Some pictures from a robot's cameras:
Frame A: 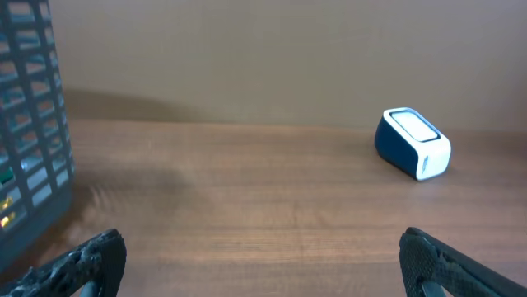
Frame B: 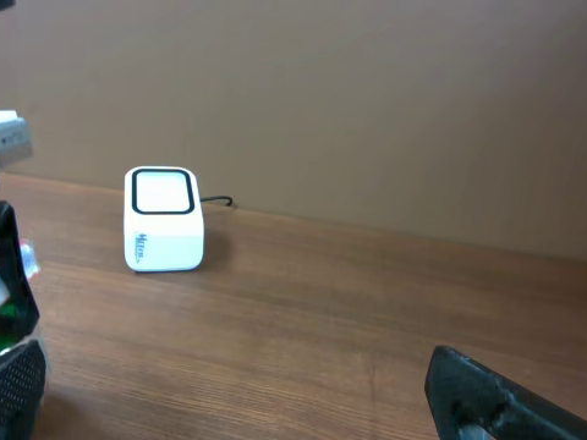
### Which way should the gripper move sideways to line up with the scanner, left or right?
left

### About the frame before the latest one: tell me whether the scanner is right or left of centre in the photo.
right

